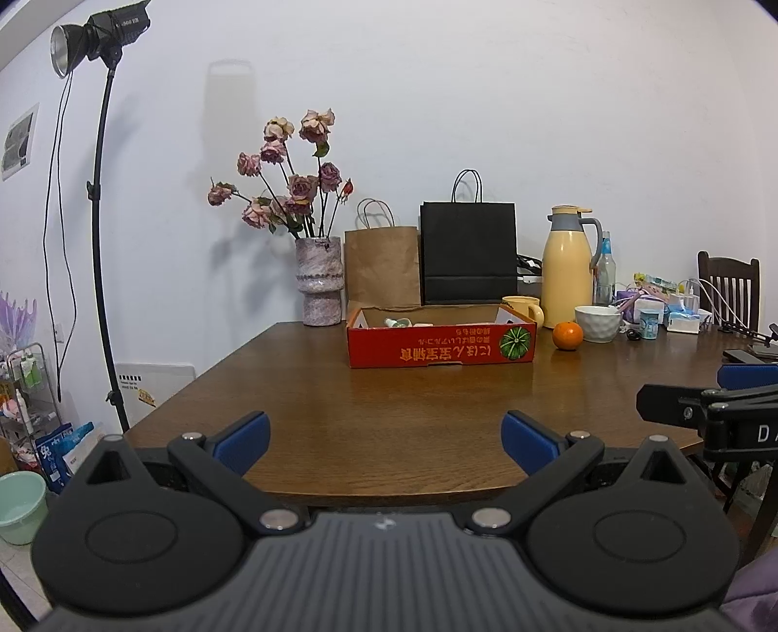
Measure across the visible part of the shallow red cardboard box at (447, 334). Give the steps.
True span ≈ 32.5 cm
Edges: (348, 338), (536, 332)
Span in the image = √((536 − 348)² + (338 − 332)²) = 188 px
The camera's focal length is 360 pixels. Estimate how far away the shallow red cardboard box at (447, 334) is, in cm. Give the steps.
Depth = focal length × true span ÷ span in the image = 360 × 32.5 ÷ 188 = 62.2 cm
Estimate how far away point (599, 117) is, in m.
0.93
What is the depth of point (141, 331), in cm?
112.2
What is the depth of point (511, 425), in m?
0.14
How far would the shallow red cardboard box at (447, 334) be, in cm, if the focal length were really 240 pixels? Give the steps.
Depth = focal length × true span ÷ span in the image = 240 × 32.5 ÷ 188 = 41.5 cm
